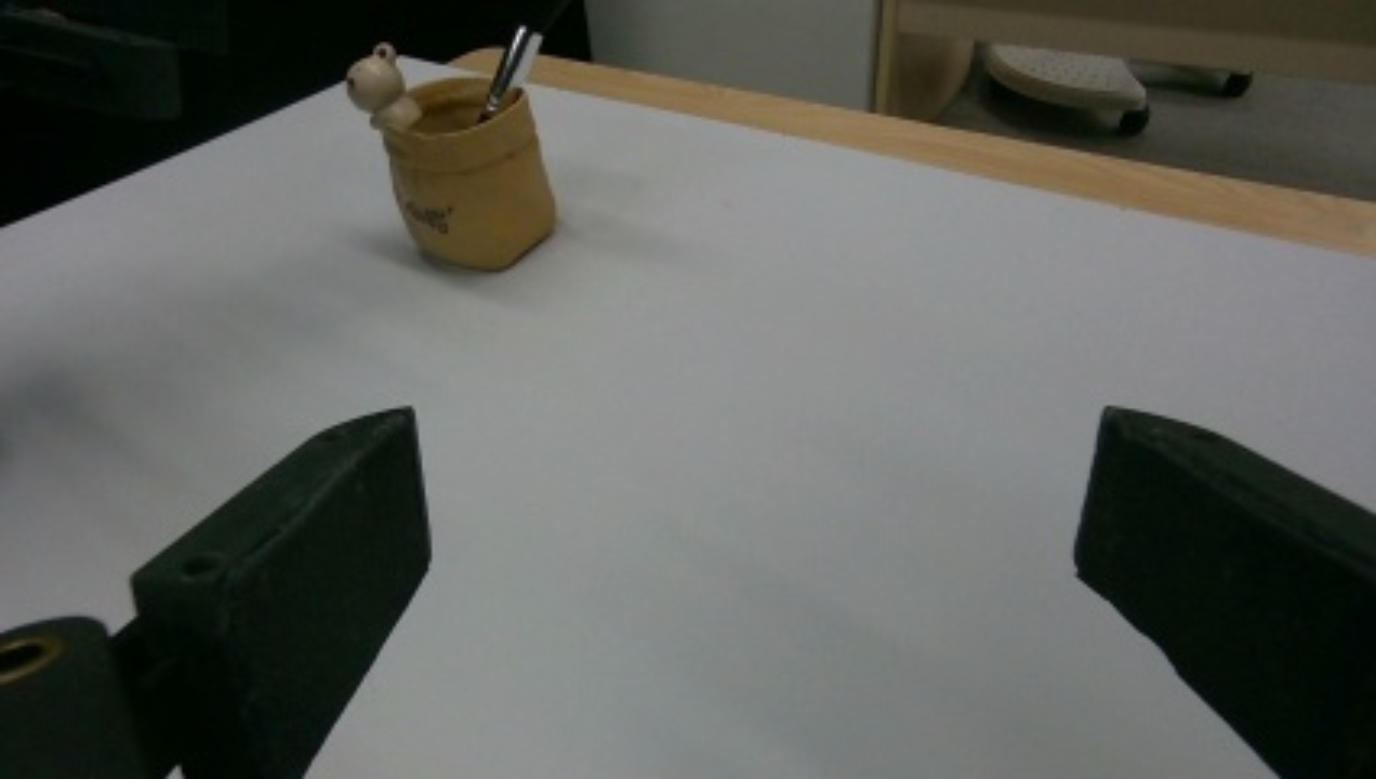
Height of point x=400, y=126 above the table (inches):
3.0
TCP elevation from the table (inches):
4.8
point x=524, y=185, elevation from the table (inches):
1.5
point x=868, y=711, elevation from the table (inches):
0.0
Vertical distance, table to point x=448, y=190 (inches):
1.9
